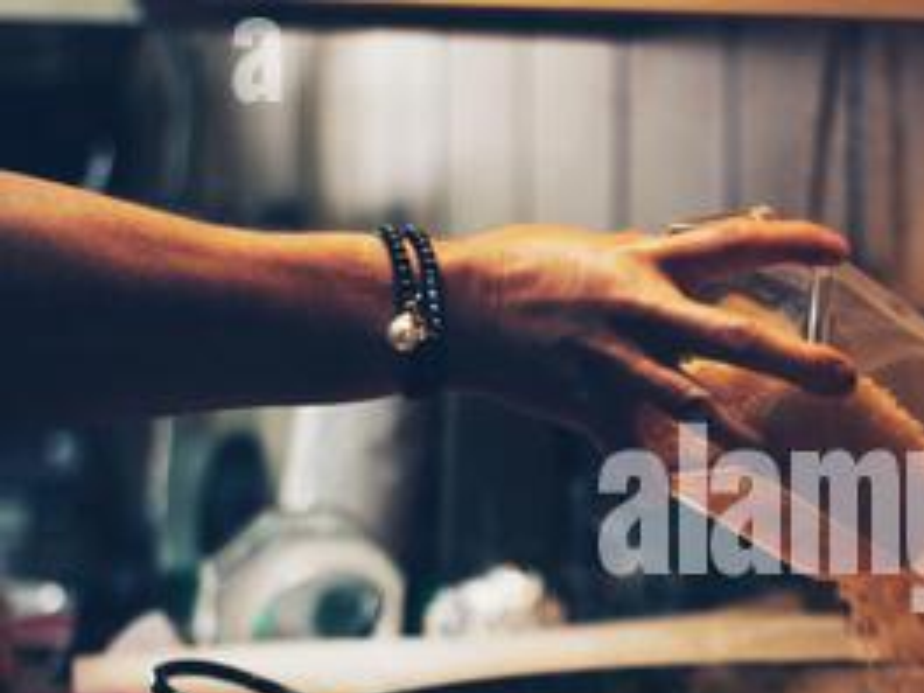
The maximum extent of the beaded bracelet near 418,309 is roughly 0.065 meters.
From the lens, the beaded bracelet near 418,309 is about 1.586 meters away.
